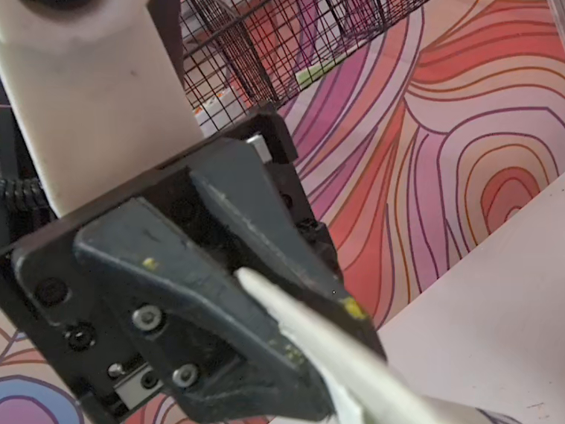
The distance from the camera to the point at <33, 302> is 15.2 cm.
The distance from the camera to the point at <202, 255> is 13.5 cm.
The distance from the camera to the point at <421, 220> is 64.2 cm.
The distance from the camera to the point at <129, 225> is 15.0 cm.
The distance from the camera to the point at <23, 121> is 15.3 cm.
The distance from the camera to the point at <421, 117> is 62.4 cm.
